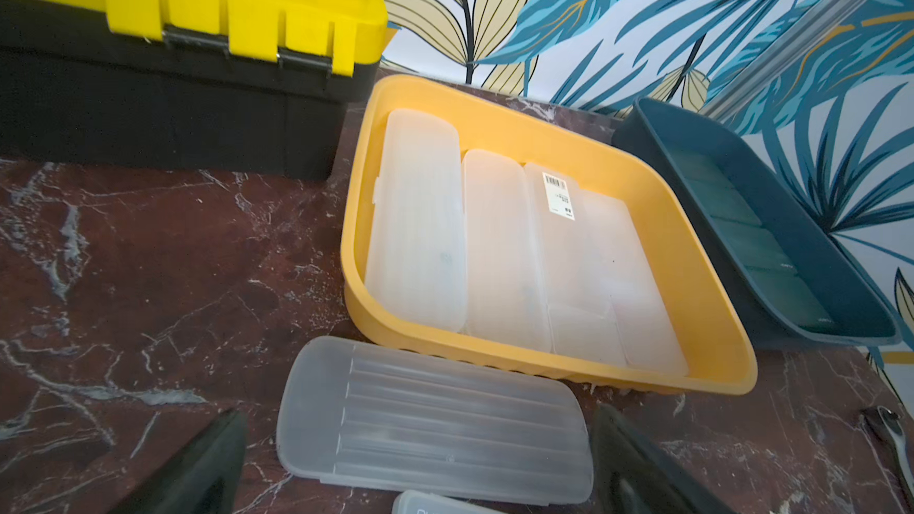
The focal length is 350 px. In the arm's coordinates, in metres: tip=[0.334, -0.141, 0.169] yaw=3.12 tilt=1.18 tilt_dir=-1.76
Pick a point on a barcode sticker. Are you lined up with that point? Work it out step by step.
Barcode sticker: at (558, 192)
Going straight down, the gripper lands at: (326, 474)
Gap right in the picture ≈ 0.213 m
Gap up in the picture ≈ 0.247 m
Picture right, in the arm's axes = (cos(yaw), sin(yaw)) = (cos(3.12), sin(3.12)) = (-1.000, 0.022)
Picture up, in the arm's axes = (-sin(yaw), cos(yaw)) = (-0.022, -1.000)
Move = gap right × picture right + gap up × picture up = 0.213 × (-1.000, 0.022) + 0.247 × (-0.022, -1.000) = (-0.218, -0.242) m
New position = tip + move = (0.334, -0.141) + (-0.218, -0.242) = (0.116, -0.383) m
Length of the move = √((-0.218)² + (-0.242)²) = 0.326 m
Lined up (within 0.02 m)? 0.326 ≥ 0.02, so no
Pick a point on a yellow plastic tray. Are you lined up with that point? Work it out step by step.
Yellow plastic tray: at (498, 130)
Going straight down, the gripper lands at: (326, 474)
Gap right in the picture ≈ 0.133 m
Gap up in the picture ≈ 0.291 m
Picture right, in the arm's axes = (cos(yaw), sin(yaw)) = (cos(3.12), sin(3.12)) = (-1.000, 0.022)
Picture up, in the arm's axes = (-sin(yaw), cos(yaw)) = (-0.022, -1.000)
Move = gap right × picture right + gap up × picture up = 0.133 × (-1.000, 0.022) + 0.291 × (-0.022, -1.000) = (-0.139, -0.288) m
New position = tip + move = (0.334, -0.141) + (-0.139, -0.288) = (0.195, -0.429) m
Length of the move = √((-0.139)² + (-0.288)²) = 0.320 m
Lined up (within 0.02 m)? 0.320 ≥ 0.02, so no
